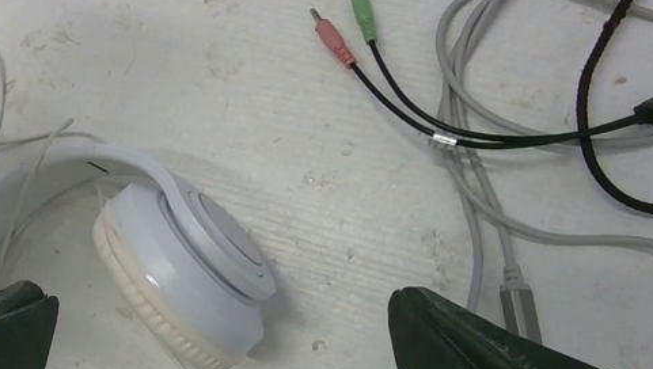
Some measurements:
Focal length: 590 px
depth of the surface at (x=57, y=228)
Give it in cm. Its depth is about 31.4 centimetres.
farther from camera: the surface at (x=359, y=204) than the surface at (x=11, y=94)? No.
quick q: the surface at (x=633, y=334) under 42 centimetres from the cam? Yes.
